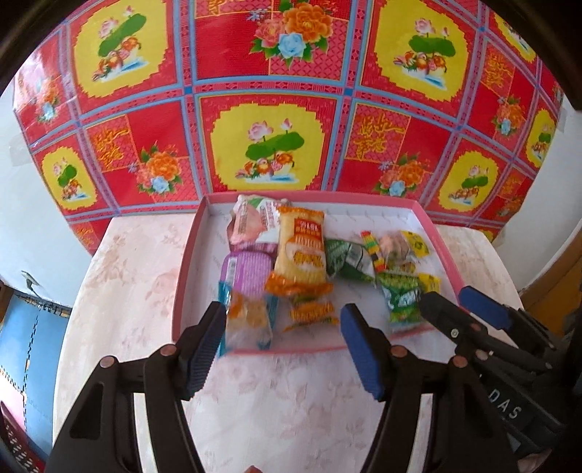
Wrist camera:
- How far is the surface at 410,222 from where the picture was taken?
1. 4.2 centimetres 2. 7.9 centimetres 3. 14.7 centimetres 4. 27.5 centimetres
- 4.
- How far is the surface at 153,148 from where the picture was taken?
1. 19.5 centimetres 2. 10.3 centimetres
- 1.
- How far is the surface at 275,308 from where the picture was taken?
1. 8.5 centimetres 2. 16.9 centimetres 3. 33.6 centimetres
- 2.
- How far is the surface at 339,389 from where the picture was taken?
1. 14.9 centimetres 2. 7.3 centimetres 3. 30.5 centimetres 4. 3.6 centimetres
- 1.
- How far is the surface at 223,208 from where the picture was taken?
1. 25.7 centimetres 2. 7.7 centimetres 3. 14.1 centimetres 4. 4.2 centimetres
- 1.
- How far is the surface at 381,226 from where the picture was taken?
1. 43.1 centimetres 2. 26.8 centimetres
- 2.
